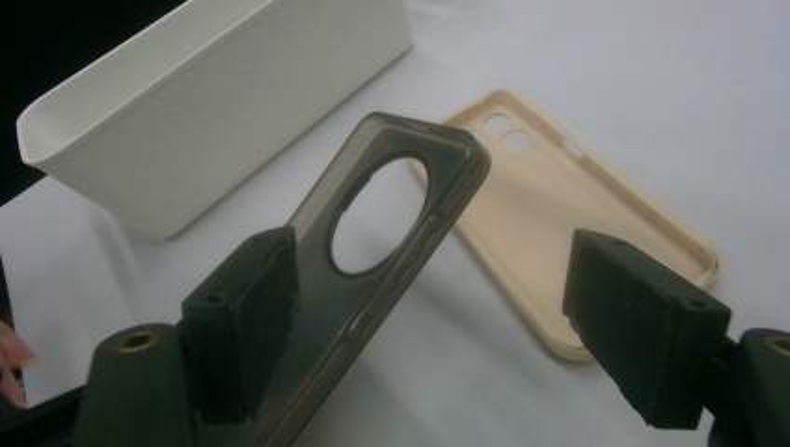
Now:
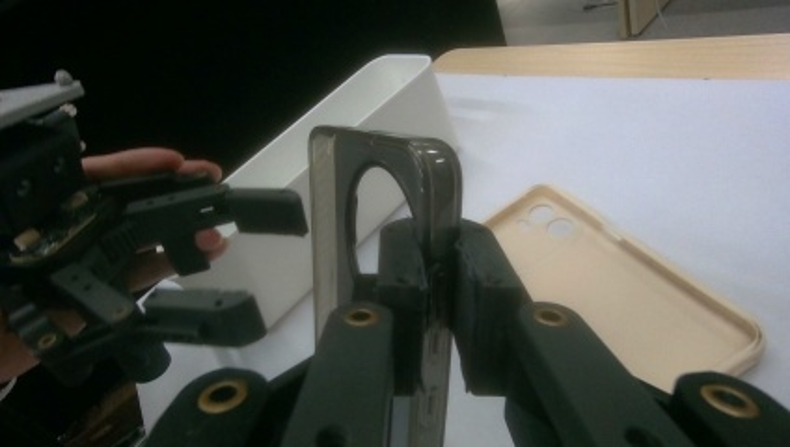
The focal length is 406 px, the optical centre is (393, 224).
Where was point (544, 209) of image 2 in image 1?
[502, 119]
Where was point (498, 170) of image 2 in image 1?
[454, 72]
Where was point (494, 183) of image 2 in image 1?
[448, 86]
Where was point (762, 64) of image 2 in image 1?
out of view
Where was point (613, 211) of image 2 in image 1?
[577, 125]
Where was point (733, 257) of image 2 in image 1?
[697, 183]
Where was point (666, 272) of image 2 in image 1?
[626, 194]
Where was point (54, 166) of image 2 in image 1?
out of view
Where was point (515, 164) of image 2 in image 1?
[474, 67]
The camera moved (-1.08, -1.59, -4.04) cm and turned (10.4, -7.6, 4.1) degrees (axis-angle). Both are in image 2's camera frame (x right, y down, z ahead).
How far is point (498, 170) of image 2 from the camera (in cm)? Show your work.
Match in image 1: (454, 72)
Lens distortion: small
With the camera's turn undone = (454, 72) rotated by (-10.4, 7.6, -4.1) degrees = (498, 143)
Disparity in y = 143 − 170 = -27 px
Pixels from centre = 143 − 224 = -81 px
Depth = (focal length × move down − pixels from centre × move ahead) ÷ disparity = (406 × (-1.59) − (-81) × (-4.04)) ÷ (-27) = (-645.54 − 327.24) ÷ (-27) = -972.78 ÷ (-27) = 36.0 cm
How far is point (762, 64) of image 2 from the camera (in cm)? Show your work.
Match in image 1: out of view, so can't triangulate
Depth ≈ 32.8 cm
